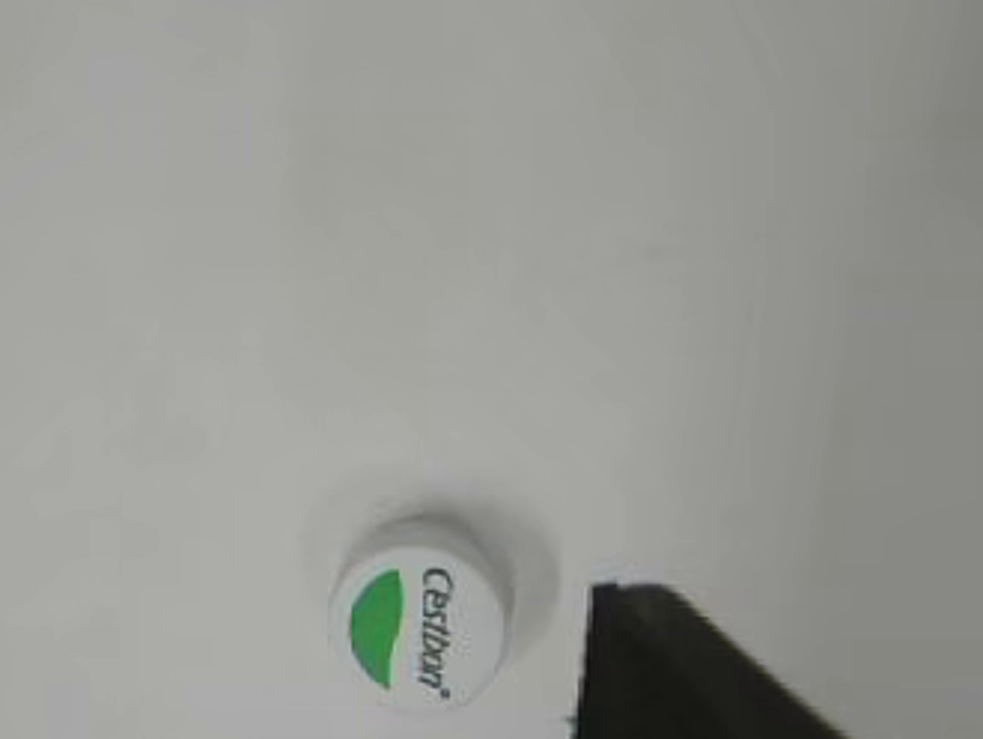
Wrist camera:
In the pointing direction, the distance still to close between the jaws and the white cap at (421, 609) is 10 centimeters.
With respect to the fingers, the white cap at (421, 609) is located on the right.
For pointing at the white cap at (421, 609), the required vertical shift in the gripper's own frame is down.
